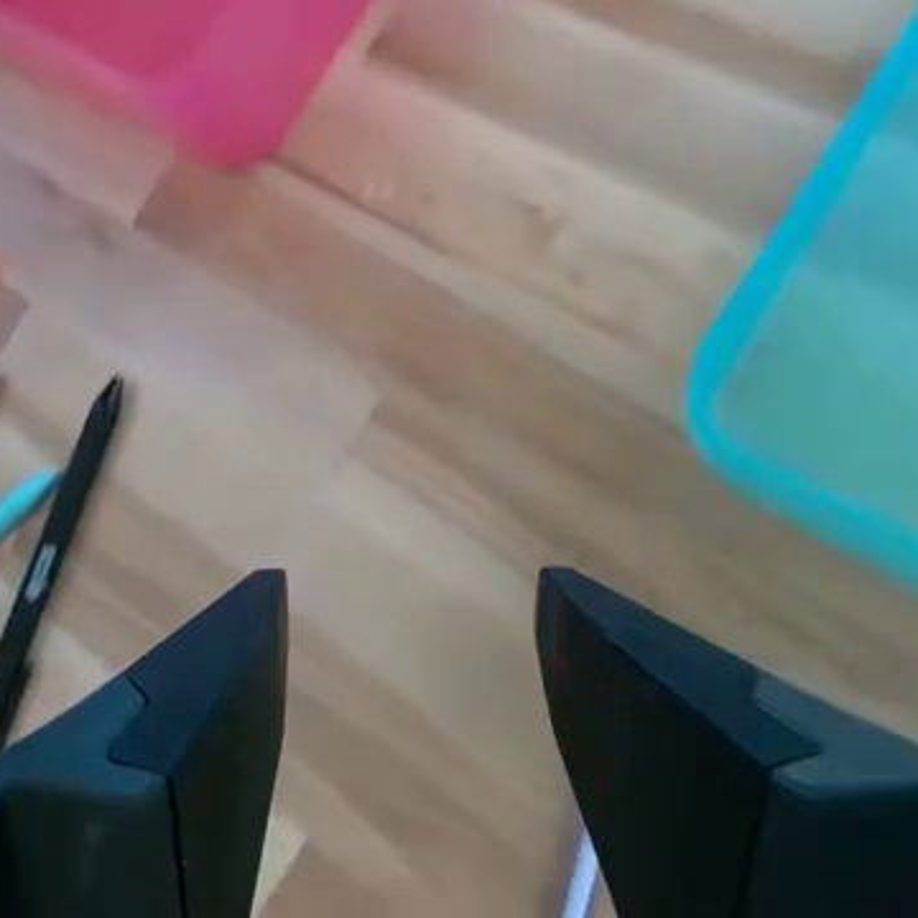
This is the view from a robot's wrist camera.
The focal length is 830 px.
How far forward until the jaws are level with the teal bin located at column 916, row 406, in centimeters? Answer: 12.3
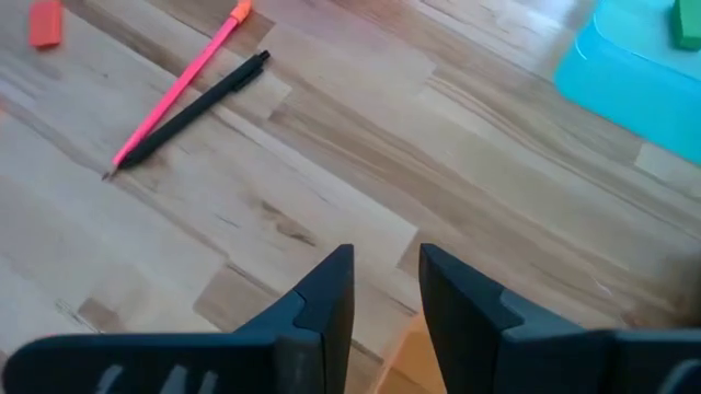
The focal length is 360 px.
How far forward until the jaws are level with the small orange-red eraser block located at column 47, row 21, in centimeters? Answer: 24.1
